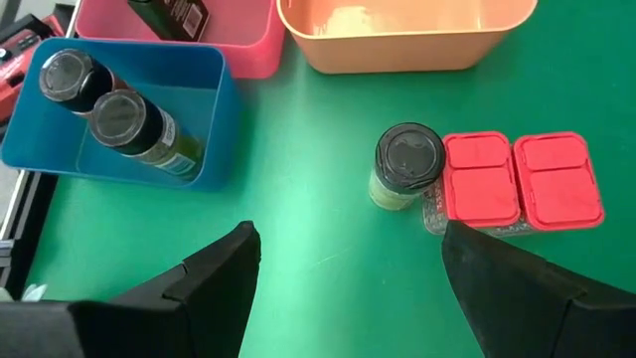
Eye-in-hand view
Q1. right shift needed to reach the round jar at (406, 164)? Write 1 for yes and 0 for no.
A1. 1

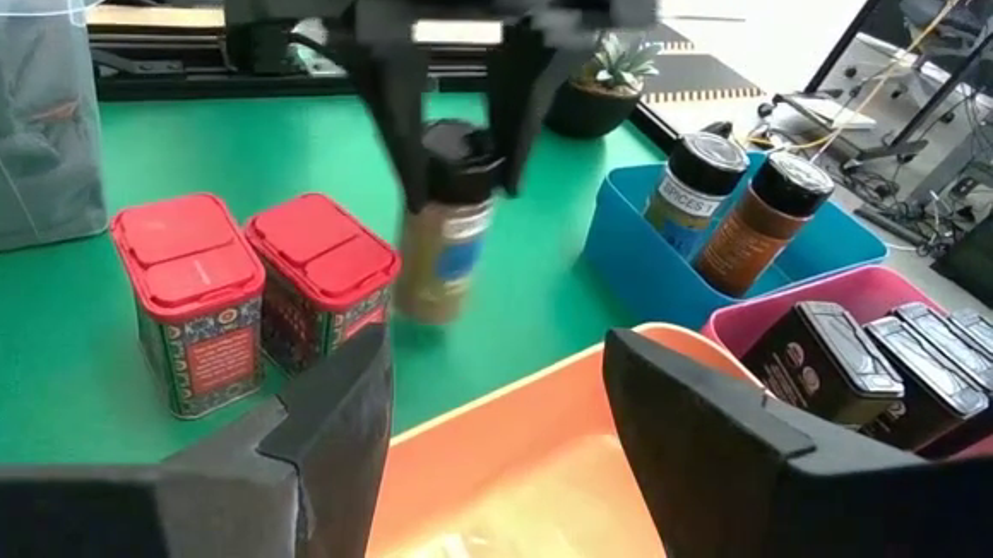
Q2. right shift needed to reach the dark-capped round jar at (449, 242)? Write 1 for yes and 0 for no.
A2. 0

